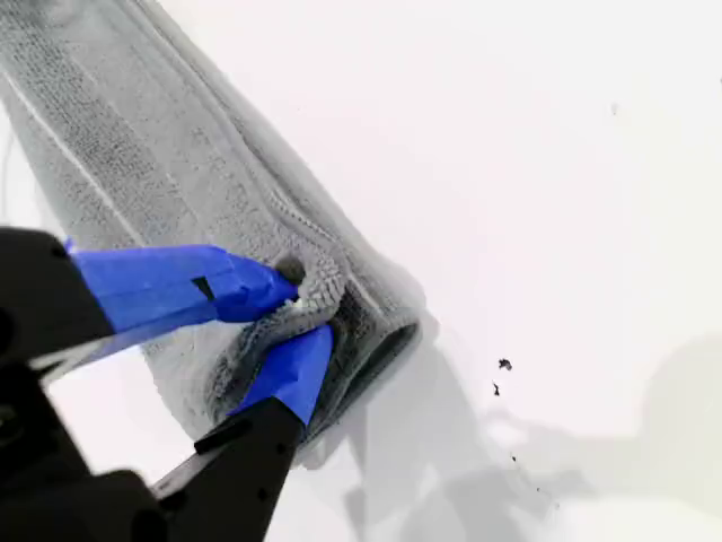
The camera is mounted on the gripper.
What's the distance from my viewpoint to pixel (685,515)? 5.0in
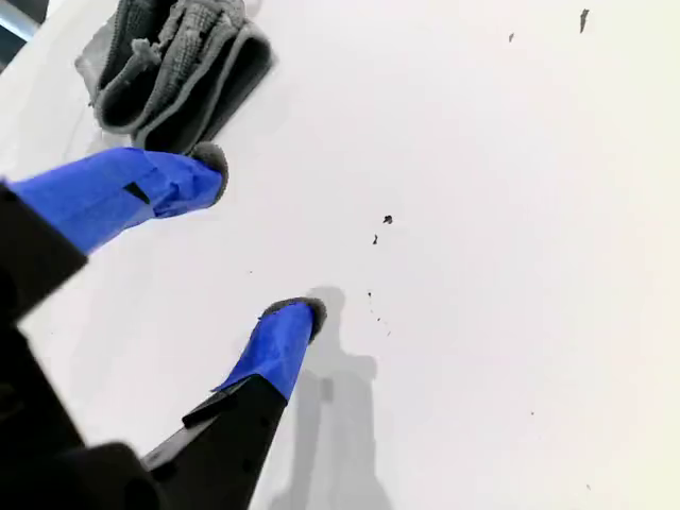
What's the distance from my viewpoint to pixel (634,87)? 5.3in
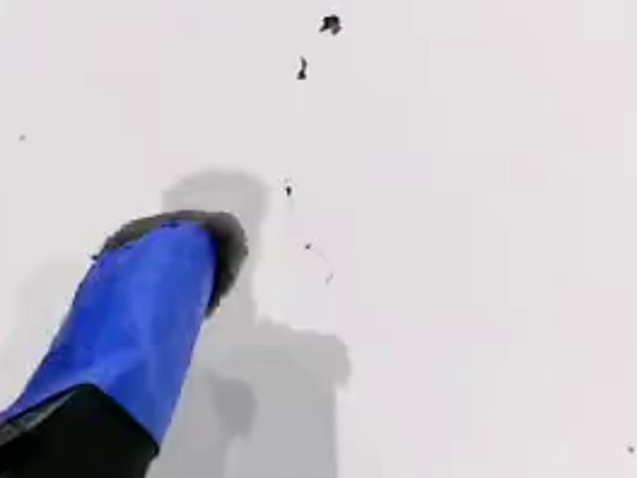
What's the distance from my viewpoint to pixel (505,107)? 6.0in
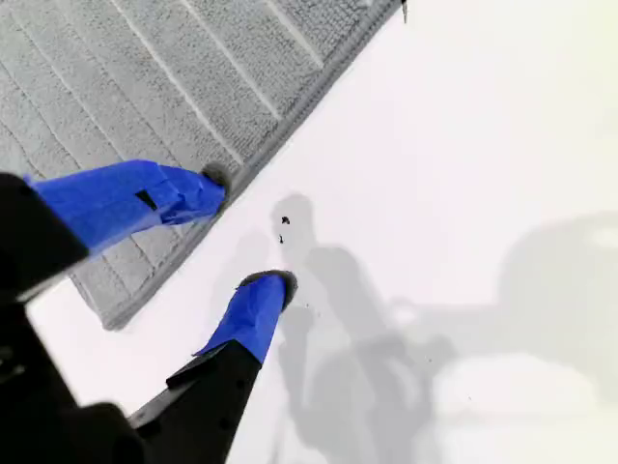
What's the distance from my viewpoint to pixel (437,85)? 5.6in
